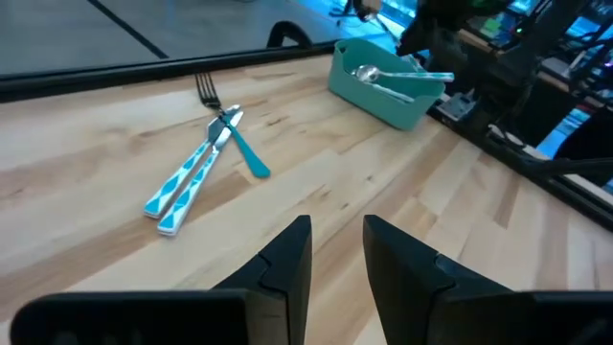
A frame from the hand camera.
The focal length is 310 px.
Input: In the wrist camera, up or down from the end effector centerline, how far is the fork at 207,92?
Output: Looking through the wrist camera, the vertical separation between the gripper's forward line and the fork at 207,92 is 1.5 cm up.
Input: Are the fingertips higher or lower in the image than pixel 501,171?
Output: The fingertips are lower in the image.
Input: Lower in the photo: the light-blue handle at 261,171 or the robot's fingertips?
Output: In the photo, the robot's fingertips appear lower than the light-blue handle at 261,171.
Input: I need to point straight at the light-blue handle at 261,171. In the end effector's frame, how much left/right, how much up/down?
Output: To line the gripper up with the light-blue handle at 261,171 in its own frame, it should move 6.8 cm to the left and 6.5 cm down.
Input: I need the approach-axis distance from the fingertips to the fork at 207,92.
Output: The approach-axis offset between the TCP and the fork at 207,92 is 36.4 cm.
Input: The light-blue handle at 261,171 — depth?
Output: Looking through the camera, the light-blue handle at 261,171 is about 36.5 cm away.
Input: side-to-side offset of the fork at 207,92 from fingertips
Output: To be in line with the fork at 207,92, the fingertips should slide 15.9 cm to the left.
